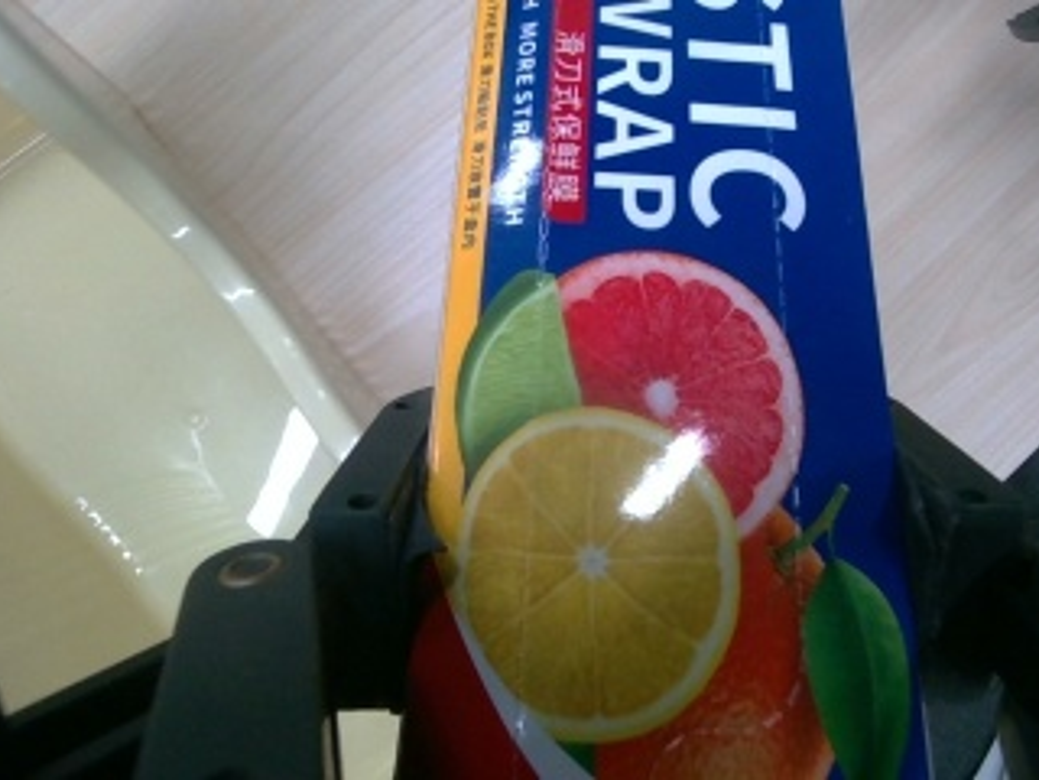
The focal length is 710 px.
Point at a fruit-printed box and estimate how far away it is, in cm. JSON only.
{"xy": [667, 632], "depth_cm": 7.5}
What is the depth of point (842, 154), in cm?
9.4
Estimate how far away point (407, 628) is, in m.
0.077
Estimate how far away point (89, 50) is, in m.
0.321
